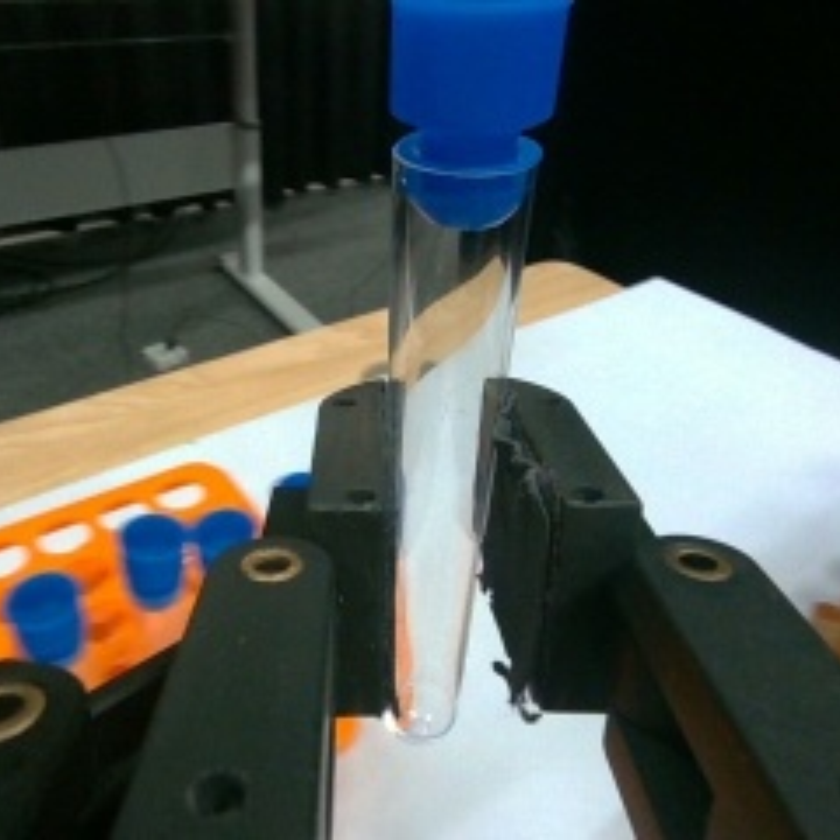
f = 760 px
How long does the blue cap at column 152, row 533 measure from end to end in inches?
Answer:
0.8 in.
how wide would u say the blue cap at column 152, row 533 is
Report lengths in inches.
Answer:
0.5 in.
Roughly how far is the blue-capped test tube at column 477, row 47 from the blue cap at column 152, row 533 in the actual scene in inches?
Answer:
5.7 in.
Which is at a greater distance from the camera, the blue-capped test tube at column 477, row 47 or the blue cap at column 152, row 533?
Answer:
The blue cap.
